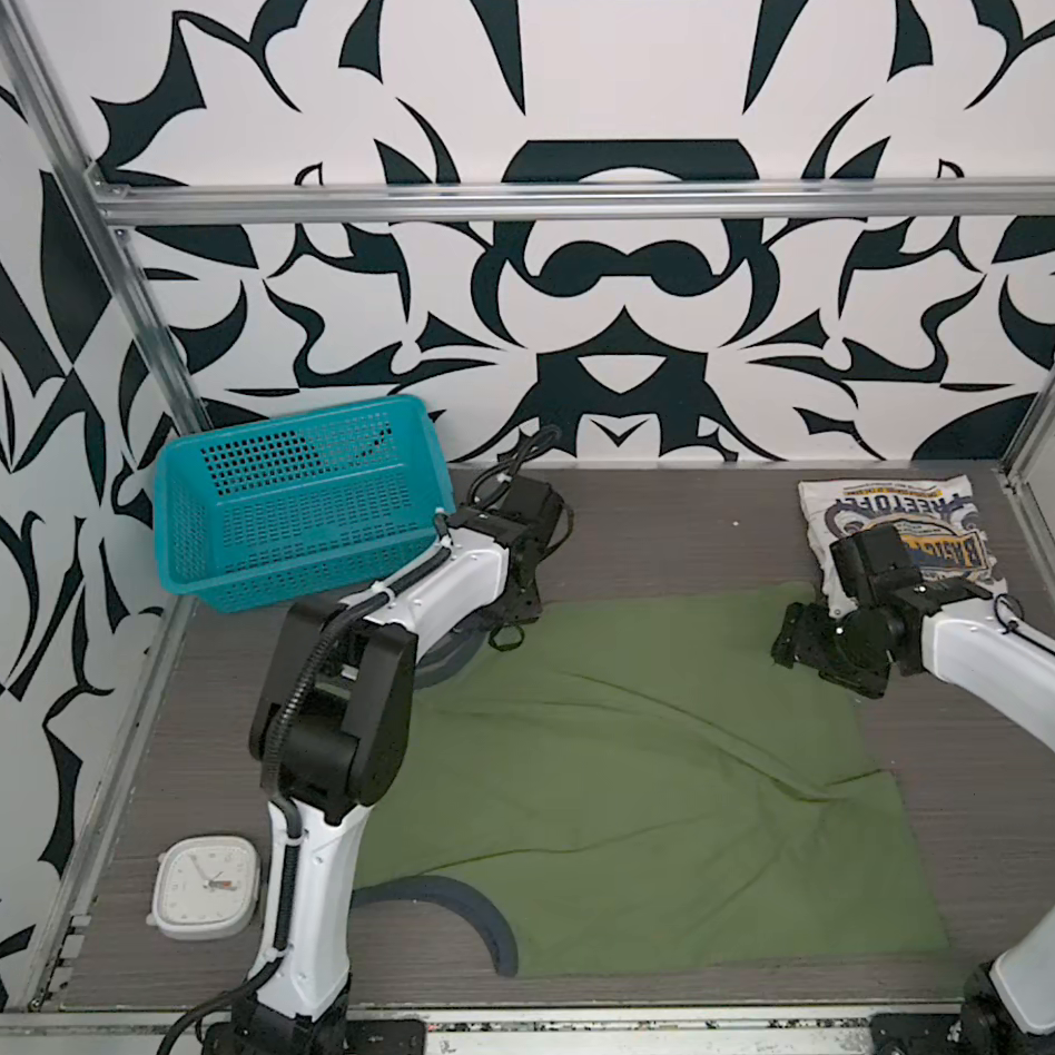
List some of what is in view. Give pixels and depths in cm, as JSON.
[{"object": "small white square clock", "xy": [205, 888], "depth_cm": 82.4}, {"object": "horizontal aluminium frame bar", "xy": [768, 200], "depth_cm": 94.5}]
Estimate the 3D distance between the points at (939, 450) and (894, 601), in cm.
64.8
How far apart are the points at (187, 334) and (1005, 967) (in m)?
1.142
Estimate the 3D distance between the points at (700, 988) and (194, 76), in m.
1.040
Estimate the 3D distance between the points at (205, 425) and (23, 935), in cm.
66.3
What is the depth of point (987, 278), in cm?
105.4
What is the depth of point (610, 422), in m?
1.230
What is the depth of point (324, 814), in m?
0.571
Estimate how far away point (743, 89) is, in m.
0.880
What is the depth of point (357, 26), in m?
0.824
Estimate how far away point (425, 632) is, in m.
0.643
